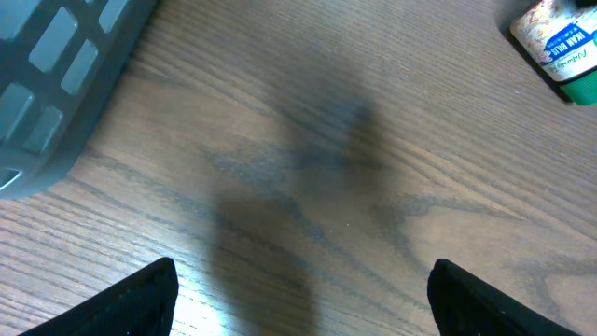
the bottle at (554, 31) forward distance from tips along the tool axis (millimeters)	167
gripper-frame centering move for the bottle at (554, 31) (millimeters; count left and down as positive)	[-183, -66]
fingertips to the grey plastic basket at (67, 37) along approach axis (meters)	0.072
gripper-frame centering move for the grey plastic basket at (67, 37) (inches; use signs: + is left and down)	[4.0, -2.6]
